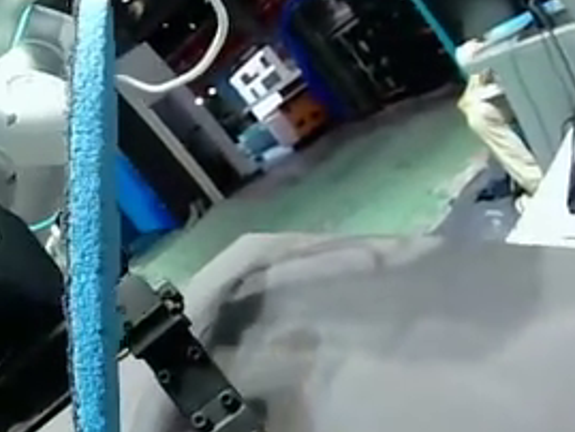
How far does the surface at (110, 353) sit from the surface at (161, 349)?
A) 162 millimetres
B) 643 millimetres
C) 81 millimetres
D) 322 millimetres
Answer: C)
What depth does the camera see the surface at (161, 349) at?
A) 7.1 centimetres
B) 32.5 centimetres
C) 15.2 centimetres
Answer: C)
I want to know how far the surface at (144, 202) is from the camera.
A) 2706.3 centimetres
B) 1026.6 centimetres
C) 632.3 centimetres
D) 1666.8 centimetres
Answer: C)
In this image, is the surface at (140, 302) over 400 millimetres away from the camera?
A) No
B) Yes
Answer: A)
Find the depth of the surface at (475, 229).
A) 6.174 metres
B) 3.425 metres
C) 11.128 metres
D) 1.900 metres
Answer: D)
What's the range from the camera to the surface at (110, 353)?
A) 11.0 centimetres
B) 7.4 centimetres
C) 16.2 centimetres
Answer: B)
